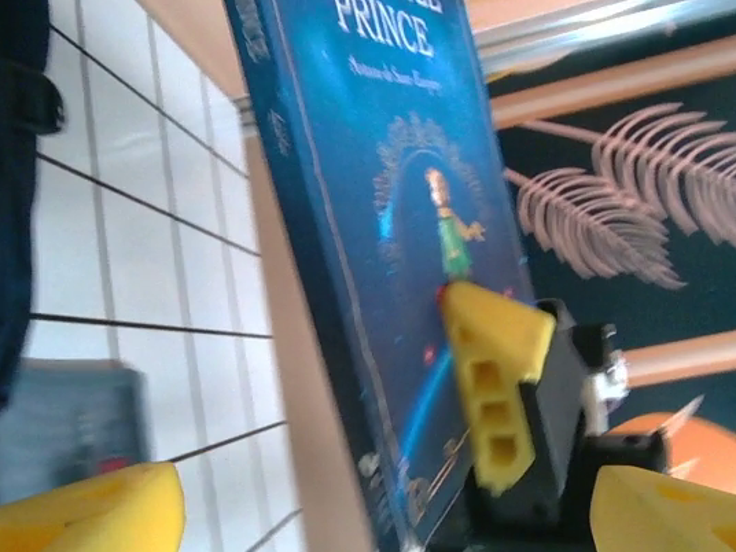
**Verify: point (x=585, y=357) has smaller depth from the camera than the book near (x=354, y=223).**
No

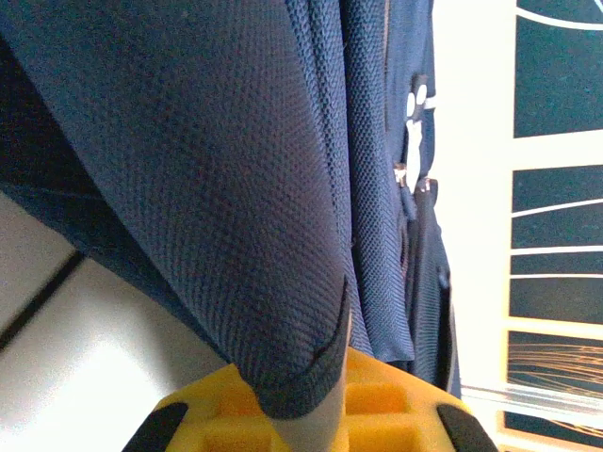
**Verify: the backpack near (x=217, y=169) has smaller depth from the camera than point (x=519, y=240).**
Yes

